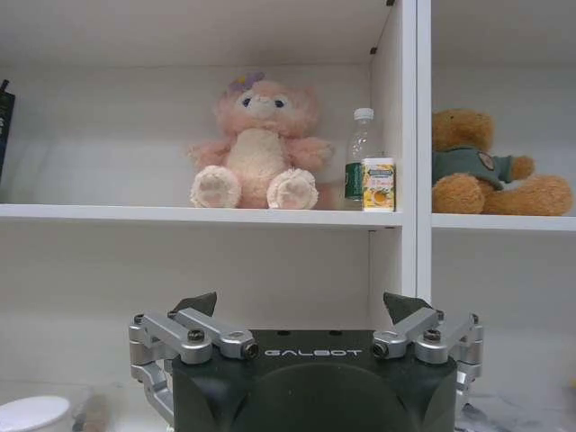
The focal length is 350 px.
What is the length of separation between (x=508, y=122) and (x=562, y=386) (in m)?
0.516

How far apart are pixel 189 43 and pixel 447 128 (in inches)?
19.25

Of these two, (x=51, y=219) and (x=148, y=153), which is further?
(x=148, y=153)

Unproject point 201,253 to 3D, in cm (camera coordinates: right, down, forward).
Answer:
(-16.5, 6.8, 70.9)

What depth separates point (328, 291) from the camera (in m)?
0.692

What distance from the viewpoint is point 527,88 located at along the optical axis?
2.250ft

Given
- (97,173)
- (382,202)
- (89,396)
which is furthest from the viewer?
(97,173)

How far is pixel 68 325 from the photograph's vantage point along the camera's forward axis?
0.714m

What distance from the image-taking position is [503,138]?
0.684 meters

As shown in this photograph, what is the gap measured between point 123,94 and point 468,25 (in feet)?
2.170

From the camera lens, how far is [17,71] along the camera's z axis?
2.464ft

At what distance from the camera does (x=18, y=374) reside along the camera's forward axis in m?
0.711

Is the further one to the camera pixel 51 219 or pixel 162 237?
pixel 162 237

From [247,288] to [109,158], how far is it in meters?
0.391

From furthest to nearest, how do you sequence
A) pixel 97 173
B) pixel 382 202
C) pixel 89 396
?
pixel 97 173
pixel 89 396
pixel 382 202

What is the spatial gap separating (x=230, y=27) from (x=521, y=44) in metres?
0.516

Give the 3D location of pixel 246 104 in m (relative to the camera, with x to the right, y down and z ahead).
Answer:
(-0.064, -0.198, 0.606)

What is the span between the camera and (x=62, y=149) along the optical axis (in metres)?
0.734

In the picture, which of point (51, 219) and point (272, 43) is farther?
point (272, 43)

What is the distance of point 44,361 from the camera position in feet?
2.332

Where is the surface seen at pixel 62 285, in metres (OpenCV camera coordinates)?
(-0.454, 0.137, 0.719)

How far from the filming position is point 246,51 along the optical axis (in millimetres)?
670

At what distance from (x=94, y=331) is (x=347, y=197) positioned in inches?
22.55
